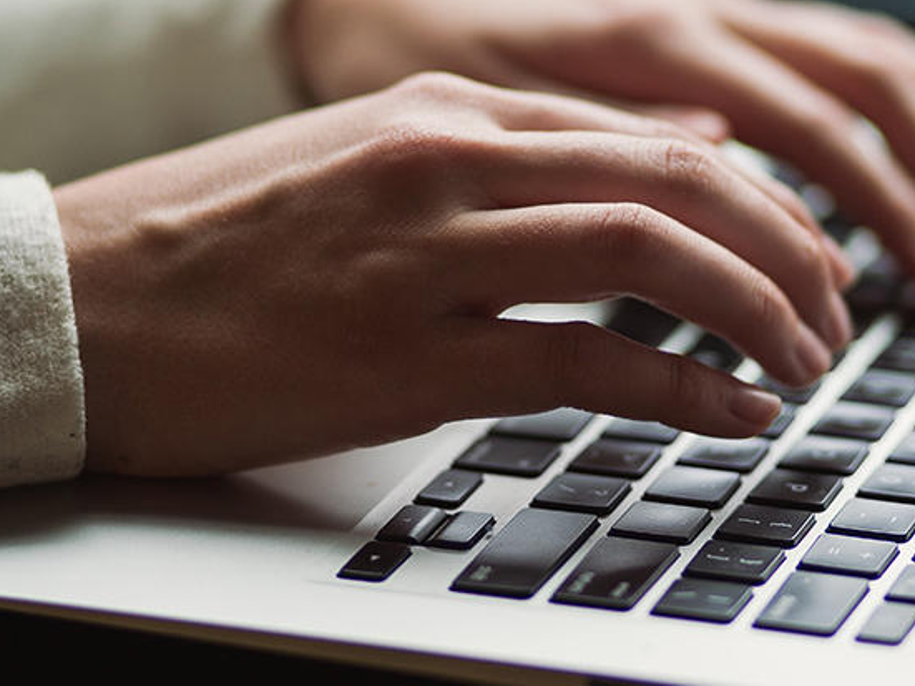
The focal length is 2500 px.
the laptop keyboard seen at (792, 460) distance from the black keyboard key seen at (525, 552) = 7.4 centimetres
